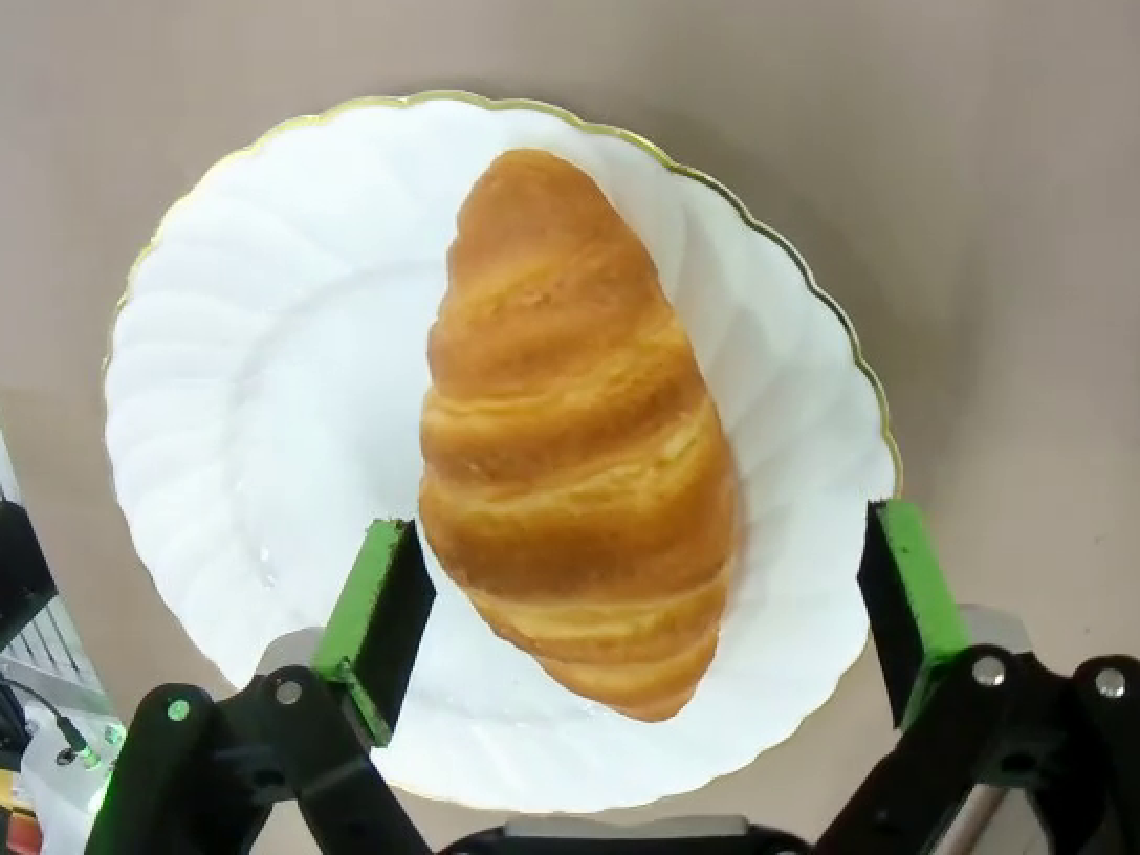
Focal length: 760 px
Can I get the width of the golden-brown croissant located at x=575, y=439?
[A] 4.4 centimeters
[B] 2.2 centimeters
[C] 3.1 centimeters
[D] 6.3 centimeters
[D]
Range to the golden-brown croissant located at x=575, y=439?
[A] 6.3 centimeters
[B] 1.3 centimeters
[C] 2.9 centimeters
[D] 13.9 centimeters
[D]
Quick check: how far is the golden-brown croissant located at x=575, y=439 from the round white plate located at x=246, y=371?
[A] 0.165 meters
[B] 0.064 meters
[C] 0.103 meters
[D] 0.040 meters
[C]
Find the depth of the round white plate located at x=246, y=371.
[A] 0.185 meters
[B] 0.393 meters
[A]
